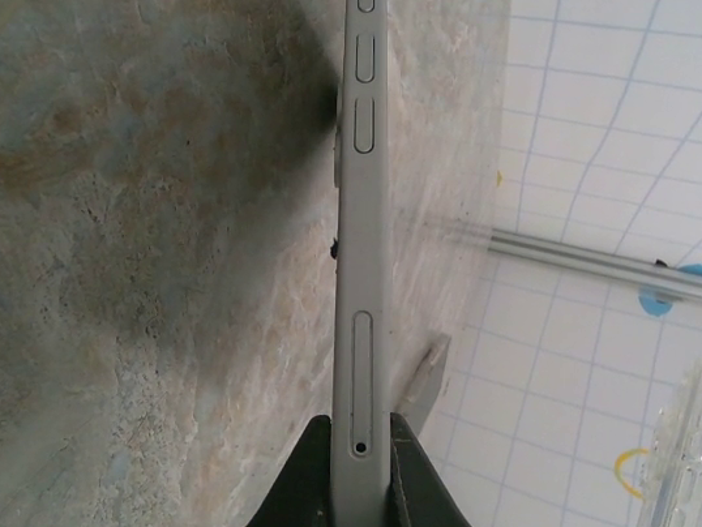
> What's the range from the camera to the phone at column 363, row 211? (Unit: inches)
3.2 in
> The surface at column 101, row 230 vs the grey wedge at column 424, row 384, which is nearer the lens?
The surface at column 101, row 230
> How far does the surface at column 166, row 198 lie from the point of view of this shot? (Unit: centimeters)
9.9 cm
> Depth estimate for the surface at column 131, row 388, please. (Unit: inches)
4.1 in
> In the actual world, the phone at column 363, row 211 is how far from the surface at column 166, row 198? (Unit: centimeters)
4.2 cm
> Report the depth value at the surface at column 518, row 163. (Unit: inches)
26.7 in
